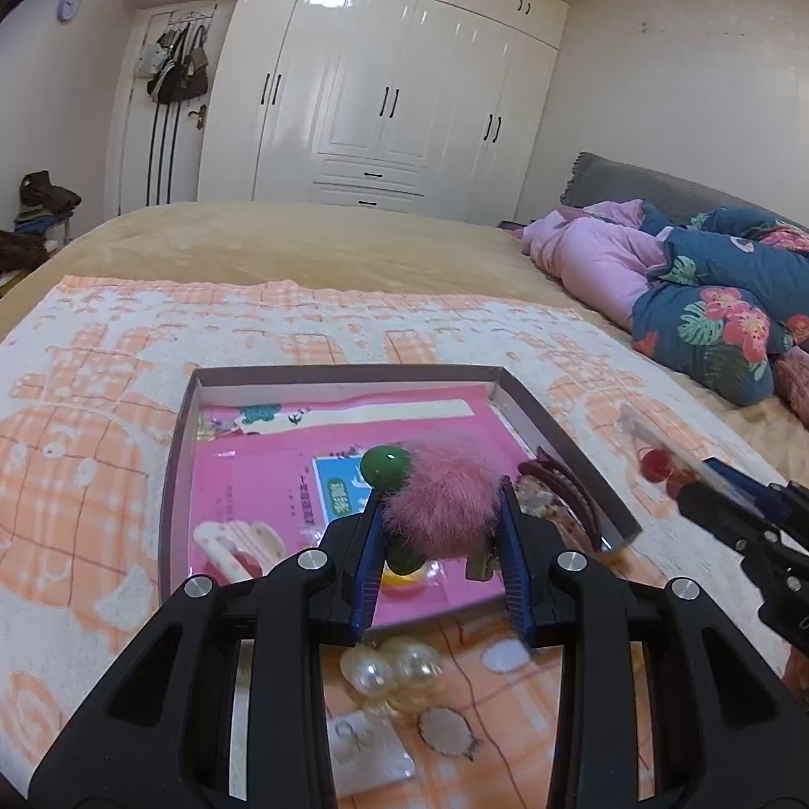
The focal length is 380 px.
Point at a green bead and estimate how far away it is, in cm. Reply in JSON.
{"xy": [383, 465], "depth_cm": 9.8}
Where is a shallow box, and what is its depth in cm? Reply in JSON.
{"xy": [176, 448], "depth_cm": 20.6}
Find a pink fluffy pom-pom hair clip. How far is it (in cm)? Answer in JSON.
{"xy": [444, 508], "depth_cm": 9.1}
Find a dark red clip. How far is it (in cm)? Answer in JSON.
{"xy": [565, 486], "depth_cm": 28.1}
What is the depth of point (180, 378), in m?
0.307
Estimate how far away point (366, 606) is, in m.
0.073
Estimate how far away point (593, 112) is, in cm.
187.8
